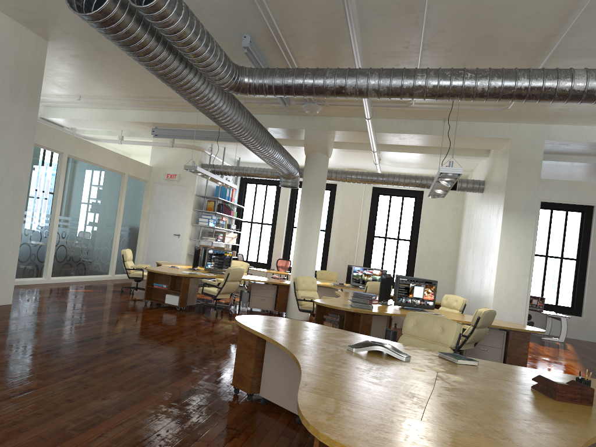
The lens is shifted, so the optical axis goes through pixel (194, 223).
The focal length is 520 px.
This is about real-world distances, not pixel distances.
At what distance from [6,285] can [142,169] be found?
776 cm

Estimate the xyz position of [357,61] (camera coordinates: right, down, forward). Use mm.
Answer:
(2094, -2085, 6663)

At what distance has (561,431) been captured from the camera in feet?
8.89

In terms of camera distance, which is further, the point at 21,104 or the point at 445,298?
the point at 445,298

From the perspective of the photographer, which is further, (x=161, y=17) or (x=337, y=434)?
(x=161, y=17)

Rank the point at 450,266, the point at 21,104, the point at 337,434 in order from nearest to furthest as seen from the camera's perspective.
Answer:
the point at 337,434 → the point at 21,104 → the point at 450,266

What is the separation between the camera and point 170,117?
1244cm

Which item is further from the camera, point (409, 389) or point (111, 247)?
point (111, 247)

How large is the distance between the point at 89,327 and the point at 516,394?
17.9 ft

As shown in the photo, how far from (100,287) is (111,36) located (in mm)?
8203

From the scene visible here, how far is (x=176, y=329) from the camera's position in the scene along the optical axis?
27.0ft

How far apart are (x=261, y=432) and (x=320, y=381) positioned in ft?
4.40

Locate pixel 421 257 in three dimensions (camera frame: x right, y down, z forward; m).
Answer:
(7.27, 1.09, 16.55)

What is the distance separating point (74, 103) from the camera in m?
12.9

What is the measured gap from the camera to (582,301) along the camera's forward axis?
1510 centimetres

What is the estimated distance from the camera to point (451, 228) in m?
16.3

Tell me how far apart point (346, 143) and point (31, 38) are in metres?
8.44

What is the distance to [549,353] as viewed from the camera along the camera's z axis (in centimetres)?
1114

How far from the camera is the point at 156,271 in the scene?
1019cm

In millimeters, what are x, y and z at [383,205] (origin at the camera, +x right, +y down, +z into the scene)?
(8834, -860, 24205)

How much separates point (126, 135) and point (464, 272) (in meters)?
10.4

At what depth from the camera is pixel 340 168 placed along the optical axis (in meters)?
17.5

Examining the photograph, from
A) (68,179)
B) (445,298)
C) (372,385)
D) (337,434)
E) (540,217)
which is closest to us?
(337,434)
